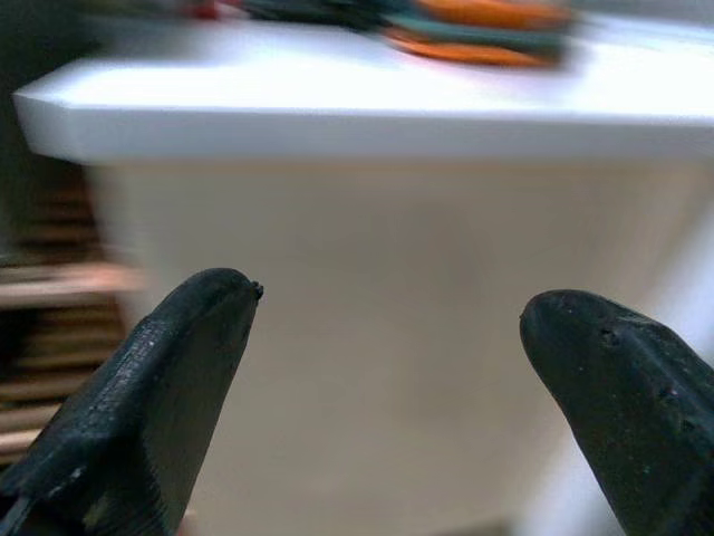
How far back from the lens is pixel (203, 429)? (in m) 0.079 metres
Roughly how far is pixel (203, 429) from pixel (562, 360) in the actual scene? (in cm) 6.8 centimetres
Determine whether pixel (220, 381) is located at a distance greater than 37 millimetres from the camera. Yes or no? yes
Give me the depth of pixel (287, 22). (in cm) 87.9 centimetres
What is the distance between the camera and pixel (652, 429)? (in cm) 6.4 centimetres
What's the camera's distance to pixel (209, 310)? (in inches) 3.1 inches
